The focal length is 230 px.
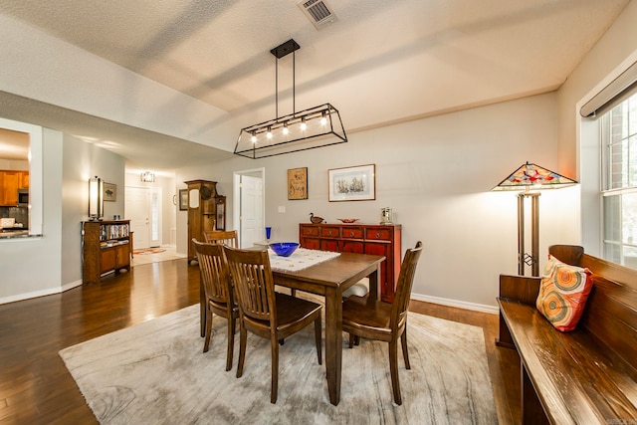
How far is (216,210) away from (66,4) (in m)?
3.84

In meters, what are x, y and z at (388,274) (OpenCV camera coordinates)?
(0.89, 0.78, 2.96)

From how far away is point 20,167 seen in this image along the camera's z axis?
5039 mm

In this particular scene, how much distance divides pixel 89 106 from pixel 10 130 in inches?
66.3

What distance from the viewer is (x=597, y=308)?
131 centimetres

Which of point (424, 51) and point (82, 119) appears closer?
point (424, 51)

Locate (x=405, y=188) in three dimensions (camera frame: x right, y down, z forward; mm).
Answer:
(1206, -331, 3238)

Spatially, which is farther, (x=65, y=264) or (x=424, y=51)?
(x=65, y=264)

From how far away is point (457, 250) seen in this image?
294 cm

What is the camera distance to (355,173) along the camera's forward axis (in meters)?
3.62

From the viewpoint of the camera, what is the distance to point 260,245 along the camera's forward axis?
9.65ft

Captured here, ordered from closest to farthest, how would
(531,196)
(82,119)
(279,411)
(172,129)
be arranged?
(279,411)
(531,196)
(82,119)
(172,129)

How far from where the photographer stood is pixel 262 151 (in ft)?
15.0

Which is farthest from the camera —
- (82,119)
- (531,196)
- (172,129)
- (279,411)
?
(172,129)

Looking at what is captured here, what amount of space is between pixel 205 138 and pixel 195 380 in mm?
3595

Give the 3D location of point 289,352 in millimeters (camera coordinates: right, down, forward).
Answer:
(-246, 1178, 1963)

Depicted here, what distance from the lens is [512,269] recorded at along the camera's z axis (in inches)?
105

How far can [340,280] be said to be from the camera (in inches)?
58.6

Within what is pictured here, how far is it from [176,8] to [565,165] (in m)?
3.83

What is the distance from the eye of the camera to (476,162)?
2807 millimetres

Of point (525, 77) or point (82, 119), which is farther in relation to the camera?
point (82, 119)

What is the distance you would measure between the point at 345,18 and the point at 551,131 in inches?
95.5

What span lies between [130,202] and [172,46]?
6.54 metres
